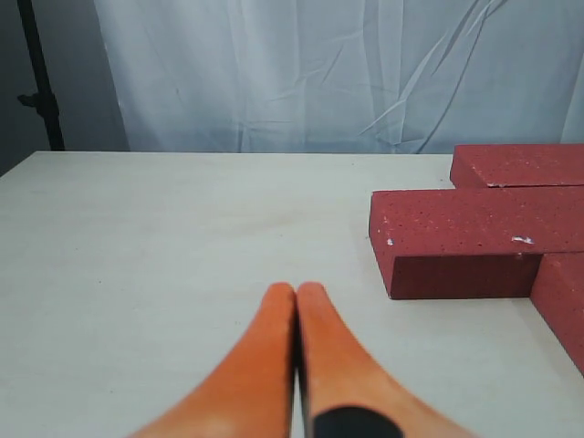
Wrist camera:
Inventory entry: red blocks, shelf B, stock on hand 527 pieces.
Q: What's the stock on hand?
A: 527 pieces
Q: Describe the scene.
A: A pale tabletop has dark red, brick-like blocks grouped on its right side, while the rest is mostly clear. A wrinkled, light grey-blue sheet hangs behind it, with a black pole at the upper left. Orange gripper fingers reach in from the bottom of the view.
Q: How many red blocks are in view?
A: Three red blocks are in view.
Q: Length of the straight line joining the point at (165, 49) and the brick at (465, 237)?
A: ~50.3 cm
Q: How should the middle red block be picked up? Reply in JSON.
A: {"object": "middle red block", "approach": "from above", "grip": "across its narrower sides", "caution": "avoid bumping the neighbouring blocks"}
